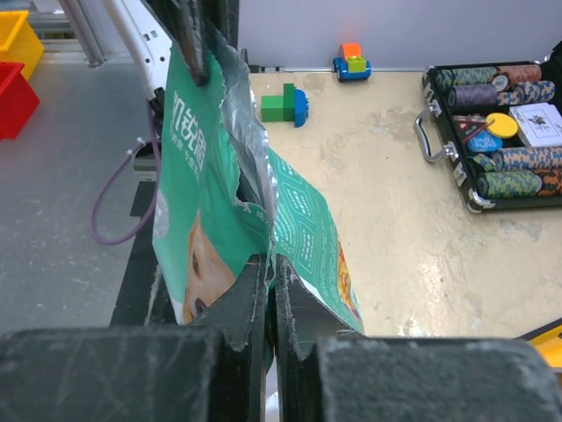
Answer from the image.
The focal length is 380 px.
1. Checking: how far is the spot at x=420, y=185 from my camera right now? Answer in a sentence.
Looking through the camera, the spot at x=420, y=185 is about 588 mm away.
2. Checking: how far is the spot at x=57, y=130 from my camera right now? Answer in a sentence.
Looking through the camera, the spot at x=57, y=130 is about 677 mm away.
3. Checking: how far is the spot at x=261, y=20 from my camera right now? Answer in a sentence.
Looking through the camera, the spot at x=261, y=20 is about 722 mm away.
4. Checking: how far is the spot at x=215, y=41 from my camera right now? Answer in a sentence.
Looking through the camera, the spot at x=215, y=41 is about 186 mm away.
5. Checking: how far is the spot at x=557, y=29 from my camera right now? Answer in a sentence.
Looking through the camera, the spot at x=557, y=29 is about 716 mm away.
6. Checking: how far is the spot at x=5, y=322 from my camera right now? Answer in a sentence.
Looking through the camera, the spot at x=5, y=322 is about 481 mm away.
